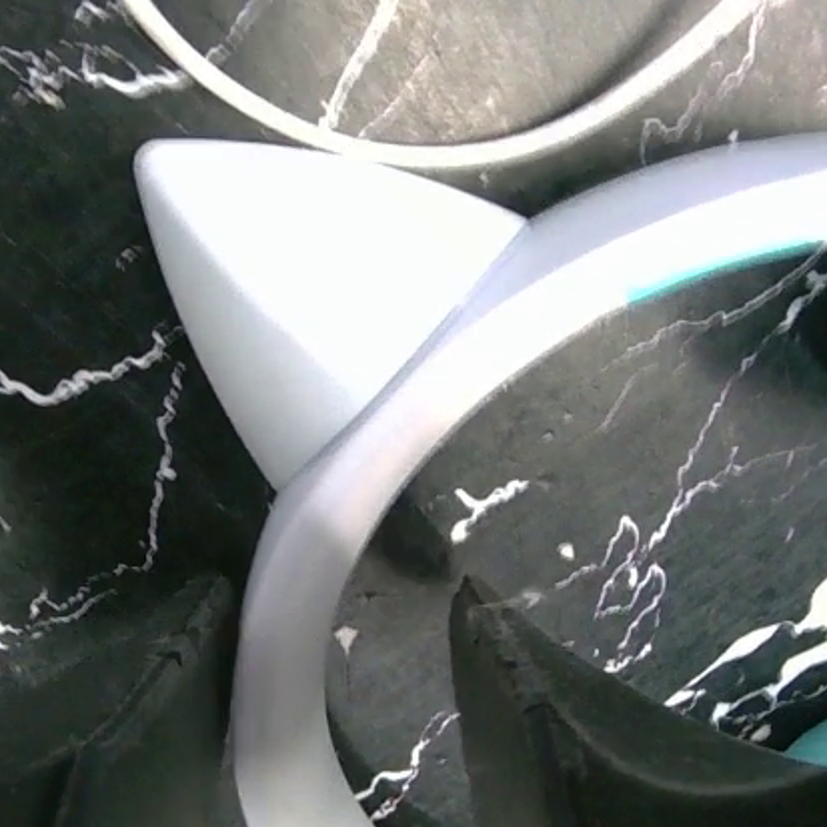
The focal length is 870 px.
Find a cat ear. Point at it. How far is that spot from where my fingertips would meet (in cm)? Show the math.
Where the fingertips would meet: at (337, 592), depth ≈ 14.9 cm
Cat ear: at (321, 251), depth ≈ 11.0 cm
Forward = object depth − fingertip depth = 11.0 − 14.9 = -3.9 cm
Right of the fingertips ≈ -0.1 cm
Down from the fingertips ≈ -4.8 cm
Distance = √(forward² + right² + down²) = √((-3.9)² + (-0.1)² + (-4.8)²) = 6.2 cm
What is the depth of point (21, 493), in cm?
13.7
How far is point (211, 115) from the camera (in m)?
0.116
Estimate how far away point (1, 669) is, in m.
0.151
